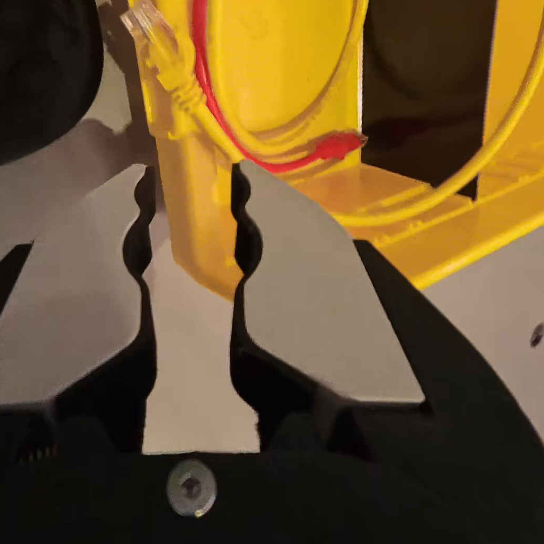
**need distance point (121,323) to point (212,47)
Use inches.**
Around 4.0 inches

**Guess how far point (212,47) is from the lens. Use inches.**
Around 5.2 inches

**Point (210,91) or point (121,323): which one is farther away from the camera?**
Point (210,91)

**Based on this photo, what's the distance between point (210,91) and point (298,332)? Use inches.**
Around 4.0 inches

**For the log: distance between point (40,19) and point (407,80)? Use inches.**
Around 7.5 inches

